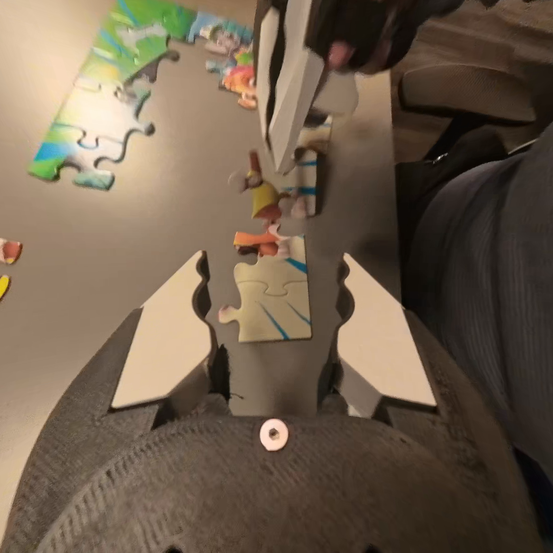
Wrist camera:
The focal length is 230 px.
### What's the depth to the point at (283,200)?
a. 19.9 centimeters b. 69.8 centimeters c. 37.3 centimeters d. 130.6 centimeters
a

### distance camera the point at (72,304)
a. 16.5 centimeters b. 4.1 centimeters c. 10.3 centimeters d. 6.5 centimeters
a

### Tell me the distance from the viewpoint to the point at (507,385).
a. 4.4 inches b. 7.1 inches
b

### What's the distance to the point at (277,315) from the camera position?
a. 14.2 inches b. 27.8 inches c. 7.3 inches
c

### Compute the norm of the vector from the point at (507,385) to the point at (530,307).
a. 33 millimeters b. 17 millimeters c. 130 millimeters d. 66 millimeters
d

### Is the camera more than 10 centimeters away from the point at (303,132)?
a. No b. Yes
b

